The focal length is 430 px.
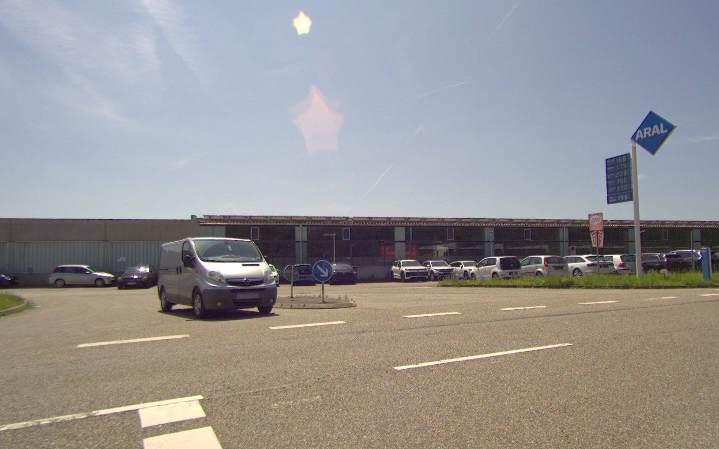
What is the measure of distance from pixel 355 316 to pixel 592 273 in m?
16.5

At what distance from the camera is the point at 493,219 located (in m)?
40.6

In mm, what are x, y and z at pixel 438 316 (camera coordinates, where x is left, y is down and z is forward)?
(-1729, 1919, 9369)

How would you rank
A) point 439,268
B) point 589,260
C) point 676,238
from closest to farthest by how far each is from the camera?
point 589,260
point 439,268
point 676,238

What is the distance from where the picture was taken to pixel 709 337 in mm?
7119

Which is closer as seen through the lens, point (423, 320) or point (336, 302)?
point (423, 320)

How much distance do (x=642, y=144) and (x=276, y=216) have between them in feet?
85.1

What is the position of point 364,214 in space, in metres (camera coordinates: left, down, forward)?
(-0.44, -0.81, 37.02)

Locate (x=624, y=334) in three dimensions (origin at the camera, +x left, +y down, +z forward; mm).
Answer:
(-4477, 1794, 7202)

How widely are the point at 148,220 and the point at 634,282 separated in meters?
31.5

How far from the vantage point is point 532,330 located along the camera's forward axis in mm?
7780

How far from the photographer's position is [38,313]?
462 inches

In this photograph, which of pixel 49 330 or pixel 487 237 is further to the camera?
pixel 487 237

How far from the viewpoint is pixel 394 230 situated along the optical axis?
3693 cm

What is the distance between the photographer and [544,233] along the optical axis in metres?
42.5

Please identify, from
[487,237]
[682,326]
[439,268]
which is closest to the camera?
[682,326]

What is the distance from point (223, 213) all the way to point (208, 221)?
1.50 meters

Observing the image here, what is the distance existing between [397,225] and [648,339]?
98.9 ft

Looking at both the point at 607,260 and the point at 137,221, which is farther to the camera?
the point at 137,221

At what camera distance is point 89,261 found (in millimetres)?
32076

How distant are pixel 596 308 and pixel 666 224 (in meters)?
40.3

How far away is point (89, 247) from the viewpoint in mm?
32168

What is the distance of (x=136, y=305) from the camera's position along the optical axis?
14109 millimetres
